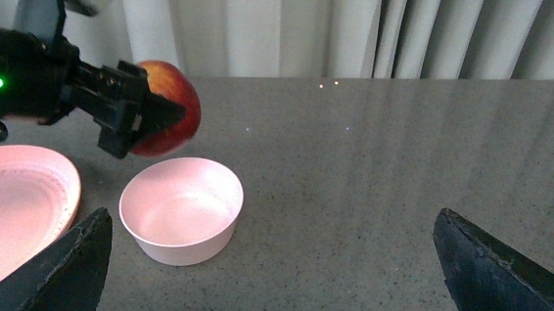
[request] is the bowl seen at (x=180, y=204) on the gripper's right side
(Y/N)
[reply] N
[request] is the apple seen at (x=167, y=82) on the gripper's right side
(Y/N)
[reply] N
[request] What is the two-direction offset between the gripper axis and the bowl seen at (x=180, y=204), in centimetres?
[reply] To line the gripper up with the bowl seen at (x=180, y=204) in its own frame, it should move 7.6 cm to the left and 21.9 cm down.
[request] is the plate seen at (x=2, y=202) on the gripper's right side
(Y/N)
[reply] N
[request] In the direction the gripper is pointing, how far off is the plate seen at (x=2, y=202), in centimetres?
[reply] Something like 26.2 cm.
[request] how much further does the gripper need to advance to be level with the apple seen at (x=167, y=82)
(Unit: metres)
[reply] 0.230 m along the approach axis.
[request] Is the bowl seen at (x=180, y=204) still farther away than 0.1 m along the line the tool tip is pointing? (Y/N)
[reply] Y
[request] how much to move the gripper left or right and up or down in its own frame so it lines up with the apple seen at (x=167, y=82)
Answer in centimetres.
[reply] Move 7.1 cm to the left and 5.9 cm down.
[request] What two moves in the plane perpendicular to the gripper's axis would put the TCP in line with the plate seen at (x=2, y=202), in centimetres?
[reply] To center the plate seen at (x=2, y=202) on the tool axis, the gripper moves 27.9 cm to the left and 21.9 cm down.
